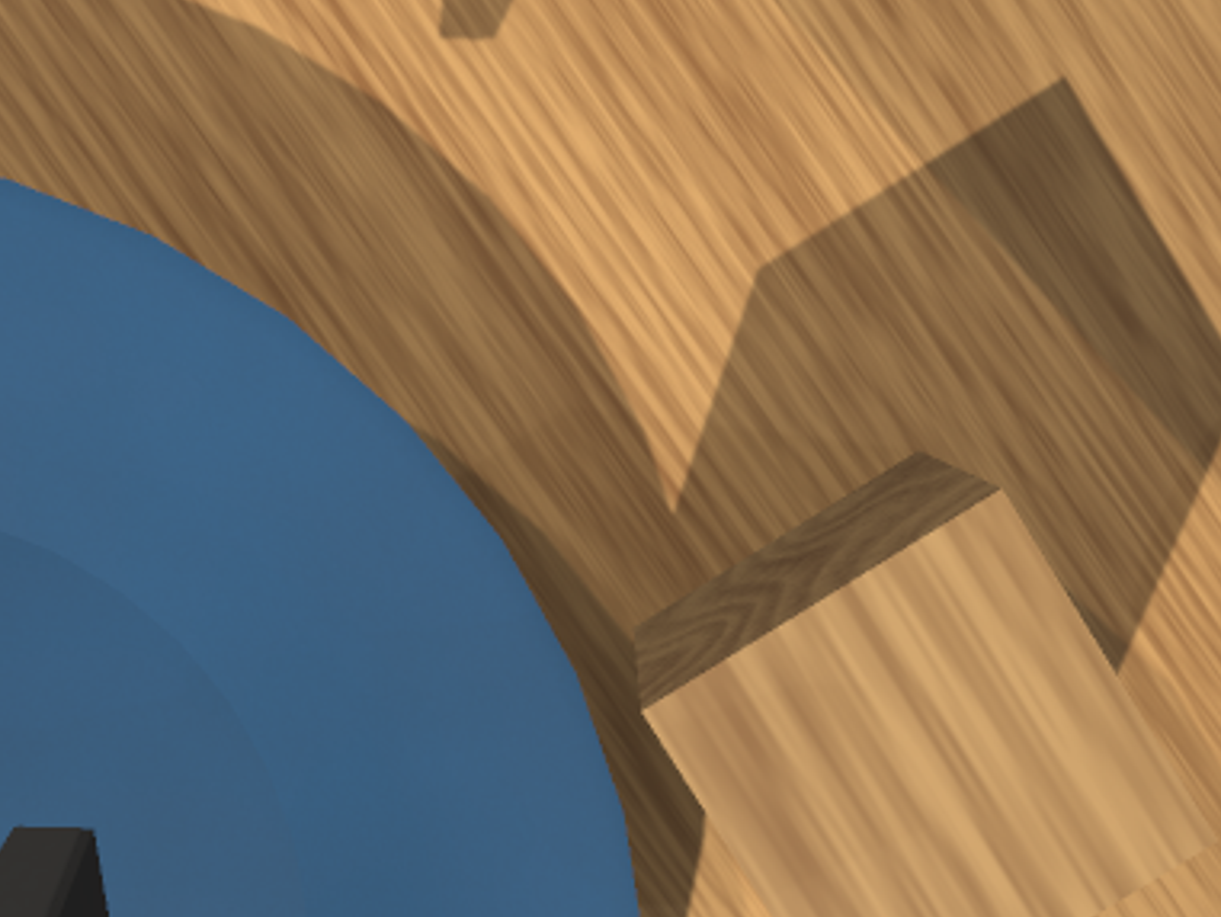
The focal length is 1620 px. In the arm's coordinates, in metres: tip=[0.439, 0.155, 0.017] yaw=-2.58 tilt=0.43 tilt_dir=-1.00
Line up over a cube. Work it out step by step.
Cube: at (911, 745)
Spot straight below the gripper: (724, 769)
Error right in the picture ≈ 0.018 m
Error up in the picture ≈ 0.003 m
Picture right, in the arm's axes = (cos(yaw), sin(yaw)) = (cos(-2.58), sin(-2.58)) = (-0.846, -0.533)
Picture up, in the arm's axes = (-sin(yaw), cos(yaw)) = (0.533, -0.846)
Move = error right * picture right + error up * picture up = 0.018 * (-0.846, -0.533) + 0.003 * (0.533, -0.846) = (-0.014, -0.012) m
New position = tip + move = (0.439, 0.155) + (-0.014, -0.012) = (0.425, 0.143) m
Length of the move = sqrt((-0.014)^2 + (-0.012)^2) = 0.018 m
Lined up already (within 0.02 m)? 0.018 < 0.02, so yes
